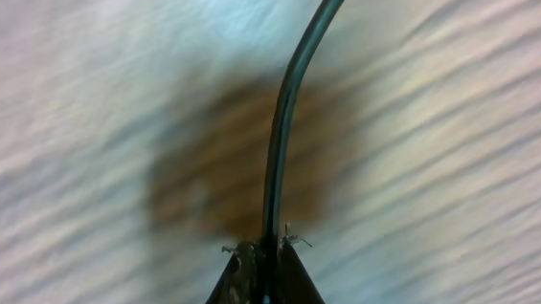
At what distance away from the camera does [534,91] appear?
0.097 m

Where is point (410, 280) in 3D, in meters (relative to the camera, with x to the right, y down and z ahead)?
(0.049, 0.045, 0.109)

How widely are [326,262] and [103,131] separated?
0.084 meters

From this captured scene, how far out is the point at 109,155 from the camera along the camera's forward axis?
0.319ft

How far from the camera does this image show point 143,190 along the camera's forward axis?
10.0 centimetres

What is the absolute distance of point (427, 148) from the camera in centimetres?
10.0

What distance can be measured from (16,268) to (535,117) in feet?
0.582

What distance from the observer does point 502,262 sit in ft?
0.356

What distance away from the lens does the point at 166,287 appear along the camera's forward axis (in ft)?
0.348

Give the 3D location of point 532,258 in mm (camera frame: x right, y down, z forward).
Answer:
(93, 38, 108)

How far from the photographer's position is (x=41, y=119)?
95mm

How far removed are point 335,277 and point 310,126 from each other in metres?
0.053

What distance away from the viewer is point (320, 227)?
0.104 m

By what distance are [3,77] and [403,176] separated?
12.7 cm

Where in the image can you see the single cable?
(290, 110)
